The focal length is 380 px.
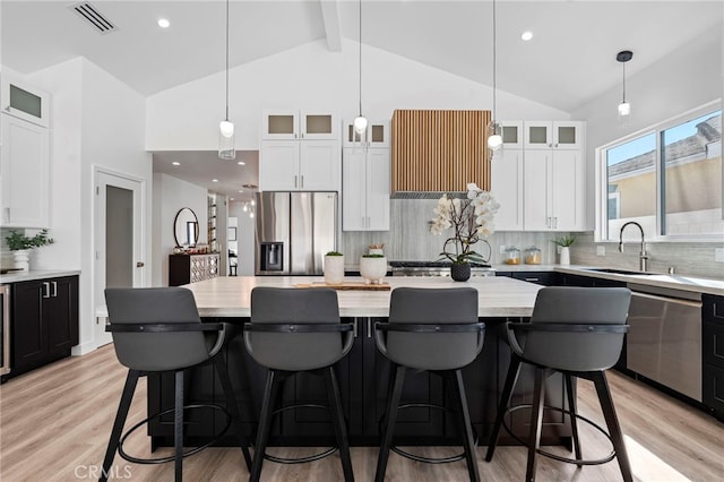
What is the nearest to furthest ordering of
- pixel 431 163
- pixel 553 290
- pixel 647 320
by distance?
pixel 553 290
pixel 647 320
pixel 431 163

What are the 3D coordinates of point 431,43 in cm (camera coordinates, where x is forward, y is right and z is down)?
(441, 80, -227)

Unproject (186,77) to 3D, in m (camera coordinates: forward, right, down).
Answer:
(4.84, -2.22, -2.06)

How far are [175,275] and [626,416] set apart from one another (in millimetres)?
7079

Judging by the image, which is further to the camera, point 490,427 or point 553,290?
point 490,427

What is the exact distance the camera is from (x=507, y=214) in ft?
15.2

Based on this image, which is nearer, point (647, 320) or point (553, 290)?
point (553, 290)

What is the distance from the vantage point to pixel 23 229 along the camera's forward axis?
150 inches

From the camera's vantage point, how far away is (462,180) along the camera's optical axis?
425cm

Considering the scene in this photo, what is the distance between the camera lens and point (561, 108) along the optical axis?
15.9 ft

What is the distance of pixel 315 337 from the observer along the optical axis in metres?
1.62

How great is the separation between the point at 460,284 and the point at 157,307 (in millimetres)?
1766

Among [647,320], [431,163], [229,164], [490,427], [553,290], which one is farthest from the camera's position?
[229,164]

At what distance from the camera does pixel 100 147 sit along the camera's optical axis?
4.17 metres

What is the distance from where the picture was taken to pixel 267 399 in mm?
1679

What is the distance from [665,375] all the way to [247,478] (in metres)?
2.95

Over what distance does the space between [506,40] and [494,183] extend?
155 centimetres

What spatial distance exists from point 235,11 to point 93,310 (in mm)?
3455

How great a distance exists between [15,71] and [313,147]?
3.06 meters

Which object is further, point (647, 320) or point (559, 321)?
point (647, 320)

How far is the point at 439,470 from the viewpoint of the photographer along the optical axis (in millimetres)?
1952

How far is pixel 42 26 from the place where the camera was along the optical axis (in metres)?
3.44

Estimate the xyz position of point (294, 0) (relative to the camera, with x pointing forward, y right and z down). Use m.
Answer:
(4.00, -0.70, -2.51)
